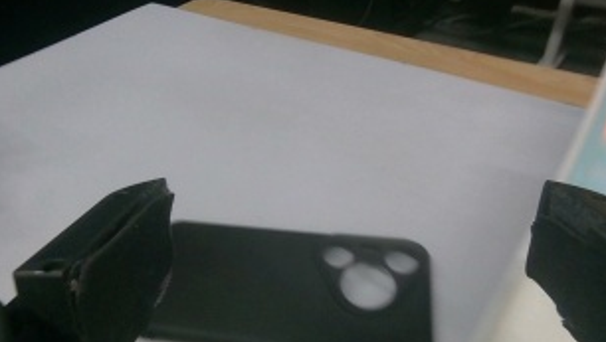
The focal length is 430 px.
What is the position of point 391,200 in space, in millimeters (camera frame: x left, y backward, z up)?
(-59, -286, -20)

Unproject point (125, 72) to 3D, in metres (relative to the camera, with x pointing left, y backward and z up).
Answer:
(0.189, -0.462, 0.106)

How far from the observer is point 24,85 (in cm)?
45.6

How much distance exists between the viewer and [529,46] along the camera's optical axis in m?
1.74

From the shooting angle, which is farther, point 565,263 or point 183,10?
point 183,10

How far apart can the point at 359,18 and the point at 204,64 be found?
125.4 cm

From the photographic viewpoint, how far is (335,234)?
254 mm

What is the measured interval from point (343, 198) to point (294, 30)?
13.00 inches

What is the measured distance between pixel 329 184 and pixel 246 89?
15.9 centimetres

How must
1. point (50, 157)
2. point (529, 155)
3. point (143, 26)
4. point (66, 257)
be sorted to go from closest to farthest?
1. point (66, 257)
2. point (529, 155)
3. point (50, 157)
4. point (143, 26)

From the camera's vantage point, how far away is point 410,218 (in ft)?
0.89

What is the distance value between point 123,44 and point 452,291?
1.523 feet

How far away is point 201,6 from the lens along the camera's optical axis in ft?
2.09

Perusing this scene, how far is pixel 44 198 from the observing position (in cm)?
31.6

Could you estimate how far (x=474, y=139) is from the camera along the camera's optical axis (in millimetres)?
329

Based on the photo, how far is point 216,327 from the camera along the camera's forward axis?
0.21 m

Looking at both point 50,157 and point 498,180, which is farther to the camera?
point 50,157

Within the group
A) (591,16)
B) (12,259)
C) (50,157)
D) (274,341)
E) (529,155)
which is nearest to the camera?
(274,341)

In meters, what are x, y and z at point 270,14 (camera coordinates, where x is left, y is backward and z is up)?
(0.045, -0.603, 0.218)

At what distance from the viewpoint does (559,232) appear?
0.09 m

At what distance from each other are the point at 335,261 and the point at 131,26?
18.24 inches

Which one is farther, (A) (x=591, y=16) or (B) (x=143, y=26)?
(A) (x=591, y=16)

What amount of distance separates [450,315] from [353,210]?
3.55 inches
